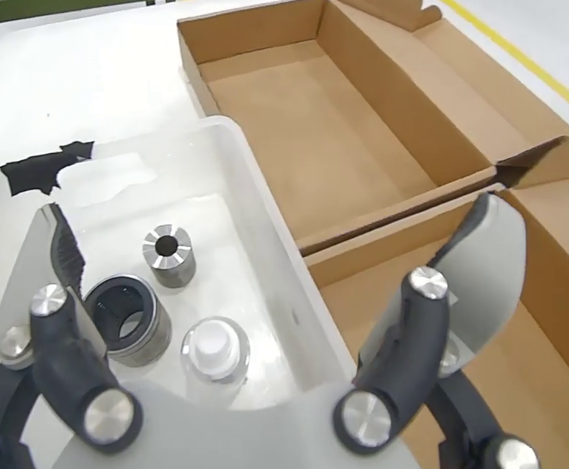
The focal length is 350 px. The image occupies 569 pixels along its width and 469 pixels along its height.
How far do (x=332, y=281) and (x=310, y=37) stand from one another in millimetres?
365

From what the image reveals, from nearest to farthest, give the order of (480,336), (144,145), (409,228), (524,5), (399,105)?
1. (480,336)
2. (144,145)
3. (409,228)
4. (399,105)
5. (524,5)

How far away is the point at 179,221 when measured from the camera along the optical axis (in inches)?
13.01

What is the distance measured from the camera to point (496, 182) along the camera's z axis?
12.26 inches

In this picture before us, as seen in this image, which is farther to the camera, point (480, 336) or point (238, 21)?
point (238, 21)

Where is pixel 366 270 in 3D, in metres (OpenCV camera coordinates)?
(0.075, 0.033, 0.333)

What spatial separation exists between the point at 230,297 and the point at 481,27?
77.70 inches

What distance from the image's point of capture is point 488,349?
314 millimetres

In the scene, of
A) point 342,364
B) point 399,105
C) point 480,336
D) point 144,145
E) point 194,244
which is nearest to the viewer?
point 480,336

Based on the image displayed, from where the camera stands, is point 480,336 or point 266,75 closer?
point 480,336

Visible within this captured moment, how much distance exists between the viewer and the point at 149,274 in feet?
1.003

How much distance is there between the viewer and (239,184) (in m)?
0.295

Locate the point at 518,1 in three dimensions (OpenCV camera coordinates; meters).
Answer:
(1.338, -1.305, 1.783)

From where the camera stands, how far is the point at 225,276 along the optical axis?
1.030ft

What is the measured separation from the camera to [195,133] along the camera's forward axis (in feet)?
0.870

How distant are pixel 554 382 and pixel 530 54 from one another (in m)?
1.834

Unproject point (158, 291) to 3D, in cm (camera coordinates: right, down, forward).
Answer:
(-11.0, 5.0, 30.1)

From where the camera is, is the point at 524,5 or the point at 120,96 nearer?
the point at 120,96

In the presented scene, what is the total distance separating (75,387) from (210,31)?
0.440m

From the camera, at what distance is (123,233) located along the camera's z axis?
0.318 metres

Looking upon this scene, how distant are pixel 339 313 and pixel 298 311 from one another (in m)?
0.081

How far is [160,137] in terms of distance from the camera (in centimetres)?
25.6

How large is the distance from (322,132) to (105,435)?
0.384 m
